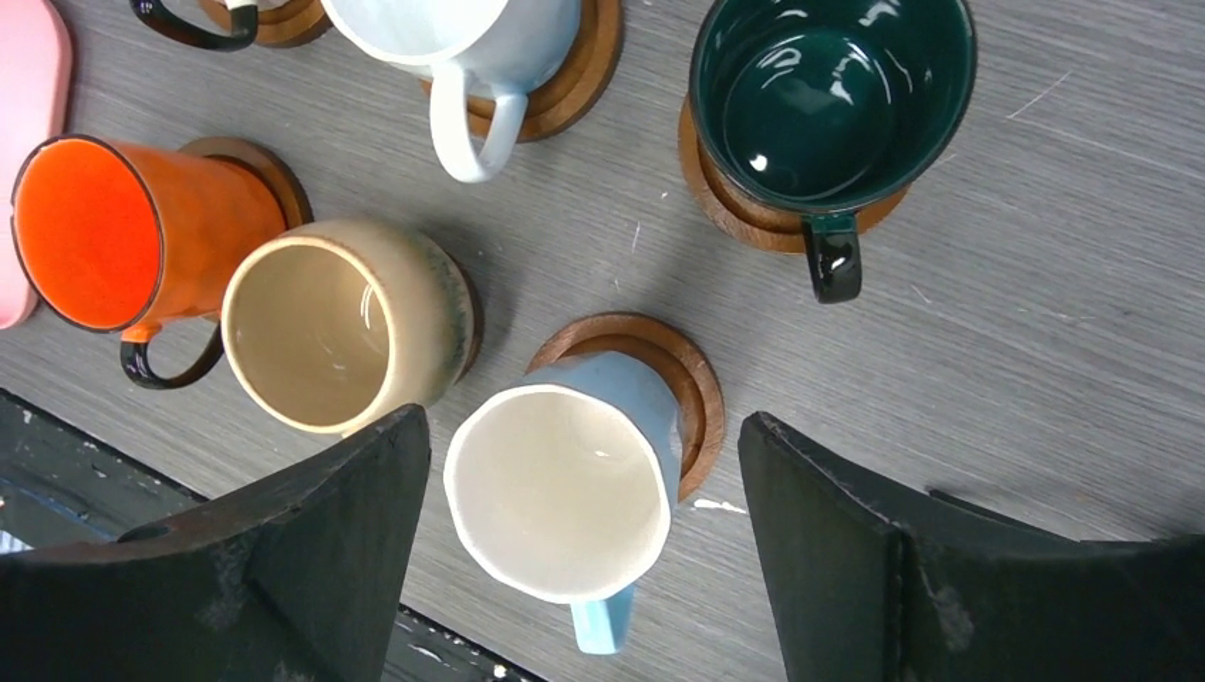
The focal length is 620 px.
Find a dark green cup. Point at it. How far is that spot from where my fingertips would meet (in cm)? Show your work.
Where the fingertips would meet: pixel (582, 423), depth: about 14.9 cm
Dark green cup: pixel (830, 78), depth: about 27.0 cm
Forward = object depth - fingertip depth = 27.0 - 14.9 = 12.1 cm
Right of the fingertips: about 10.7 cm
Down from the fingertips: about -13.8 cm
Distance = sqrt(forward^2 + right^2 + down^2) = sqrt(12.1^2 + 10.7^2 + (-13.8)^2) = 21.2 cm
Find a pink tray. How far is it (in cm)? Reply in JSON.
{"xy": [36, 43], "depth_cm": 37.4}
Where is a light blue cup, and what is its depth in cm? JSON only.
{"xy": [563, 468], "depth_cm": 30.0}
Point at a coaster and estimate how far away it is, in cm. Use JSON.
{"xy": [625, 333], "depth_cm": 31.4}
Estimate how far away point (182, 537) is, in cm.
7.2
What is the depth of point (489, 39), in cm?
22.3
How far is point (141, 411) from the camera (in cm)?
41.0
